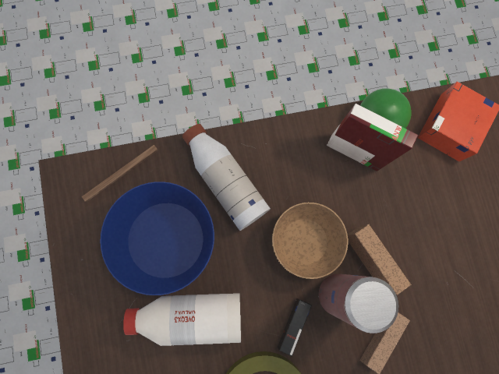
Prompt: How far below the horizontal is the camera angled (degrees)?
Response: 79

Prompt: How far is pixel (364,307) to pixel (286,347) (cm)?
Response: 13.9

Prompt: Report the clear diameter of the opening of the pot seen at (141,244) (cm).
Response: 12.9

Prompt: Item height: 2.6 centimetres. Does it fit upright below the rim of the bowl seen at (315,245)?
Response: Yes.

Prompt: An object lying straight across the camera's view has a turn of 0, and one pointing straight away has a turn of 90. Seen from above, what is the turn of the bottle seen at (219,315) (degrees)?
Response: 2

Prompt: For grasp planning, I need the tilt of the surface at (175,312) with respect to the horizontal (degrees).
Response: 25

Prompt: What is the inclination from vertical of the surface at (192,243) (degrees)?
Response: 90

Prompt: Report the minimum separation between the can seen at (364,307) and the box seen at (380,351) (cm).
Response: 3.8

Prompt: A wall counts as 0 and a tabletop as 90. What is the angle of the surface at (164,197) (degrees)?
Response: 25

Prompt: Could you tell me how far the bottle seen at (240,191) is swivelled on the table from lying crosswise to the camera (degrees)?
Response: 55

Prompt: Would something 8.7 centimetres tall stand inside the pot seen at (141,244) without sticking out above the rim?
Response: No.

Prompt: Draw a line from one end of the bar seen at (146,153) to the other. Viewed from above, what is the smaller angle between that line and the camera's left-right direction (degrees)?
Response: 38

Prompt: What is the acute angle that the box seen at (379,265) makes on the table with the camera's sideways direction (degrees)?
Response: 57

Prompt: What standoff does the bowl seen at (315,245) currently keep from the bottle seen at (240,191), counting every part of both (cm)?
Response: 1.7

